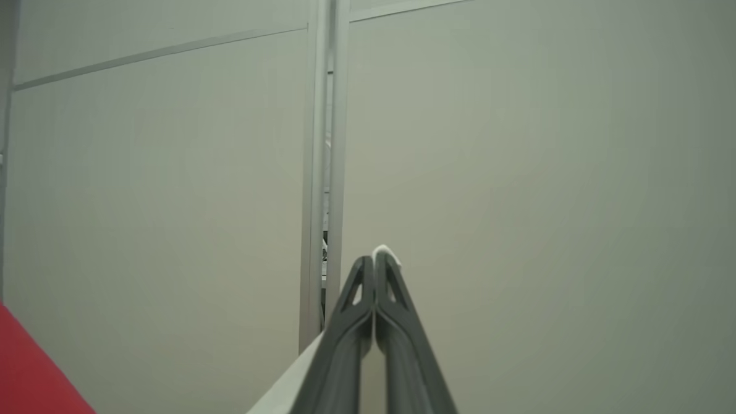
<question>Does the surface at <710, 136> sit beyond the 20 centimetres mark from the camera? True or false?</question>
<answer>true</answer>
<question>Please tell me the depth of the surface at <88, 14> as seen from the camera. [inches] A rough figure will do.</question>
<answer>33 inches</answer>
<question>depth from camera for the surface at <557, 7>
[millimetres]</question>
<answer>479 millimetres</answer>
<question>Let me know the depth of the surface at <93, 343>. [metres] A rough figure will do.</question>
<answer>0.73 metres</answer>
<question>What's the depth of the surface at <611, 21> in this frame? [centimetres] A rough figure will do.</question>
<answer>45 centimetres</answer>
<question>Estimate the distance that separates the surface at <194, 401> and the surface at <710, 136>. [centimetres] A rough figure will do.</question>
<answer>100 centimetres</answer>
